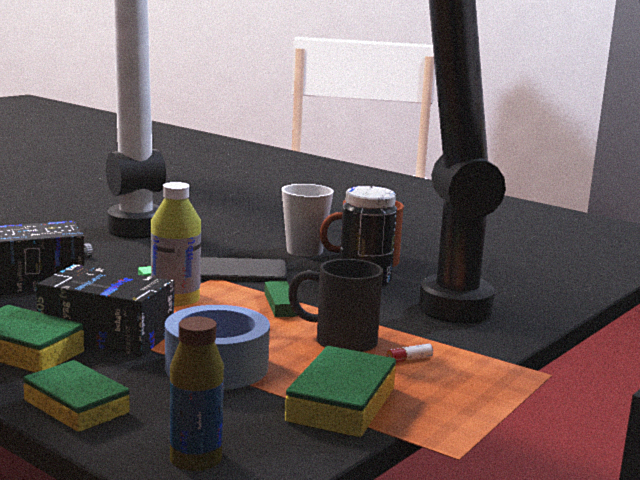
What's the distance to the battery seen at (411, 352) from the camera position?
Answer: approximately 99.5 cm
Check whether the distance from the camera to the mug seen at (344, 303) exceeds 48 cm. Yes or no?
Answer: yes
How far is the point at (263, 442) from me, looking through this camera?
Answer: approximately 82.2 cm
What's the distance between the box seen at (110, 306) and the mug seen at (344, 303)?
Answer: approximately 24.3 cm
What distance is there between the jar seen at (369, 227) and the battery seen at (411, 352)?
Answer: approximately 23.9 cm
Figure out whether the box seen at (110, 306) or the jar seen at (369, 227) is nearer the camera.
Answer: the box
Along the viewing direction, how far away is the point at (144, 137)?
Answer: approximately 135.7 cm
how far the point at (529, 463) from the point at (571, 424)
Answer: approximately 24.9 cm
